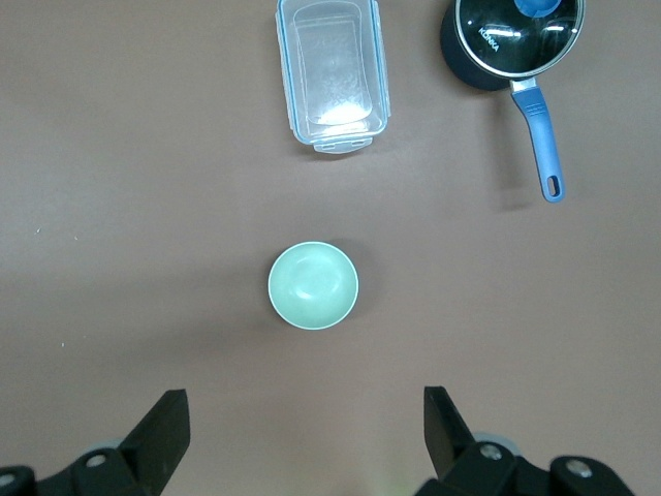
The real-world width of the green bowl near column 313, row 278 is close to 13.8 cm.
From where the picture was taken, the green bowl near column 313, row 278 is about 63.4 cm away.
